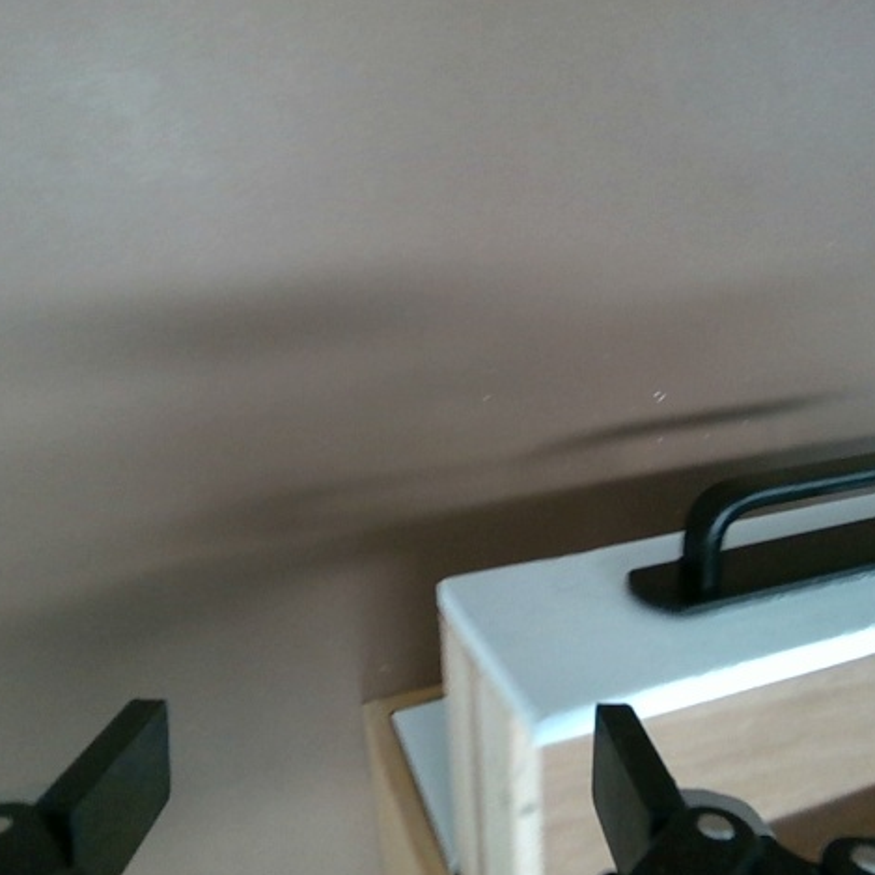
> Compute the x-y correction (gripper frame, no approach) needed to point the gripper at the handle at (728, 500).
right: 10.8cm, up: 3.7cm
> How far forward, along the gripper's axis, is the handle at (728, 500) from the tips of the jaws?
7.5cm
